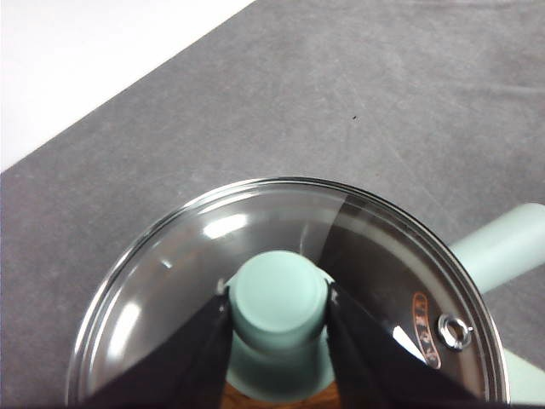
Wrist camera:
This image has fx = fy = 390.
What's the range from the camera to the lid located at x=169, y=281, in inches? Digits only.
7.0

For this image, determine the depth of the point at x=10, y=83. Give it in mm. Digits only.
405

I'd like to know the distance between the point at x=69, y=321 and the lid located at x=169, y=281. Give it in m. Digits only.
0.192

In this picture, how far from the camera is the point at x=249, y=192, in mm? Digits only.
201

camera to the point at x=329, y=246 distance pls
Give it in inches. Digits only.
7.5

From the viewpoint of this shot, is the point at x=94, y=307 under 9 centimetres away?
No.

